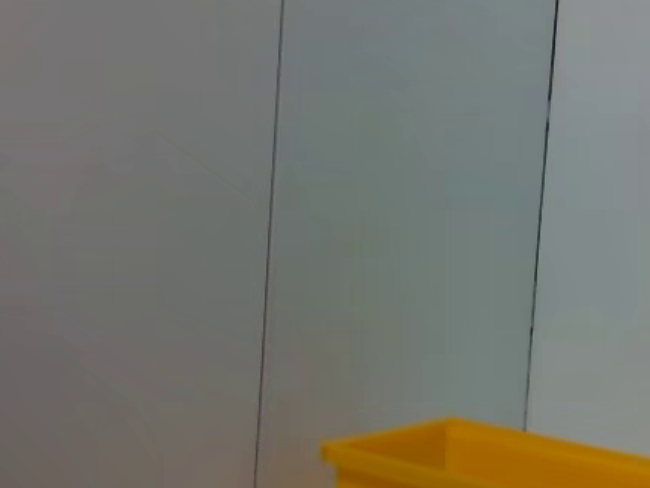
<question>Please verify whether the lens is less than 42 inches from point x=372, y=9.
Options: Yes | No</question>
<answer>Yes</answer>
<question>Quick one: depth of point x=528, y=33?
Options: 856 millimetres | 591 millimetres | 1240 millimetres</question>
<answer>856 millimetres</answer>
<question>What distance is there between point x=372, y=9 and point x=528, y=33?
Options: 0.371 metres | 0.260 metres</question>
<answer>0.260 metres</answer>
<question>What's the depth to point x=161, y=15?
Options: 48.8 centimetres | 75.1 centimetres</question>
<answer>48.8 centimetres</answer>
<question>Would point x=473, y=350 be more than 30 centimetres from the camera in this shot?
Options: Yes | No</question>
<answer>Yes</answer>
